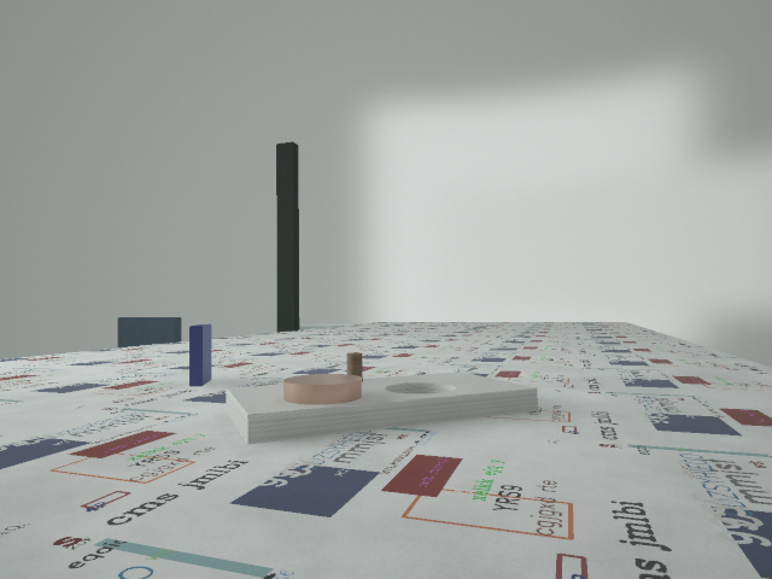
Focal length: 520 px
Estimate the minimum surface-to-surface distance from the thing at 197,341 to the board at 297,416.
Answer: 12 cm
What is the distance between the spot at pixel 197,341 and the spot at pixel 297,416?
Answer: 21 cm
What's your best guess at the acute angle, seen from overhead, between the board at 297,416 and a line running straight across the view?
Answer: 24 deg
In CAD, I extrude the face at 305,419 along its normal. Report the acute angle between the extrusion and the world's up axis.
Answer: 90 deg
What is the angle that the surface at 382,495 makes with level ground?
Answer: 0 deg
